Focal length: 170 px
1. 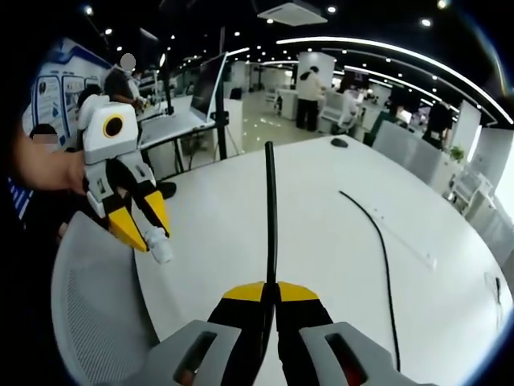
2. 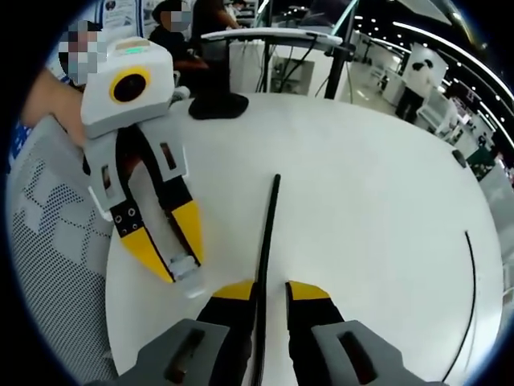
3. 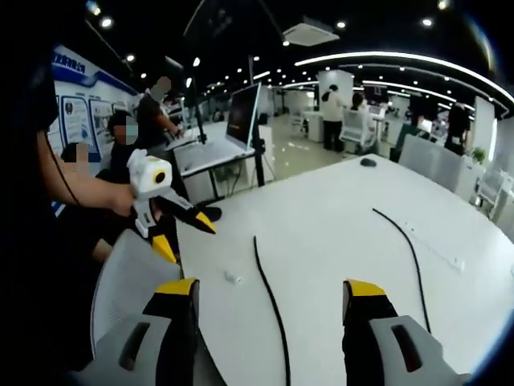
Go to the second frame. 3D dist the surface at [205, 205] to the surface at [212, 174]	1.6 in
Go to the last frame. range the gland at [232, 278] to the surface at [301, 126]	180.5 in
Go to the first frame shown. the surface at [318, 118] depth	122.7 in
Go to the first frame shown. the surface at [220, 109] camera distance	22.9 in
